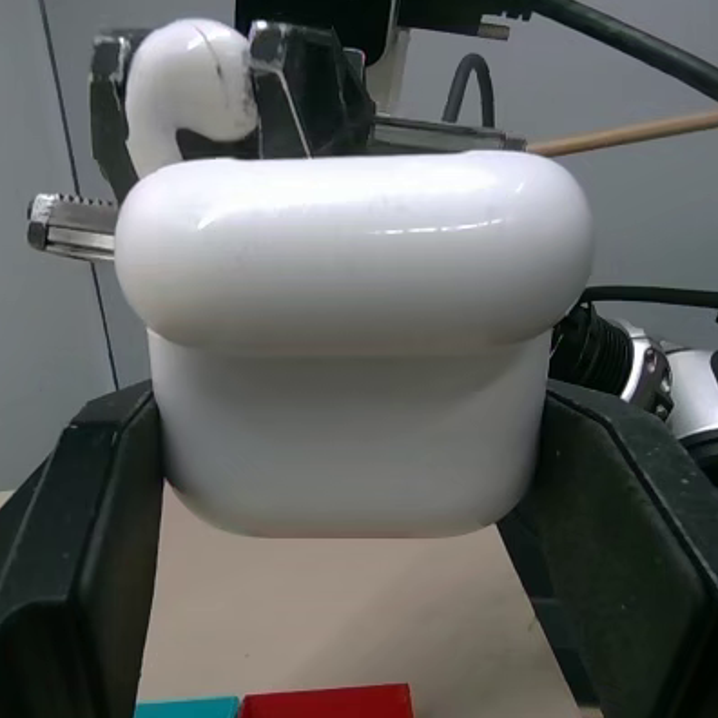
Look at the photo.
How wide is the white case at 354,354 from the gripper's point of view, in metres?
It measures about 0.05 metres.
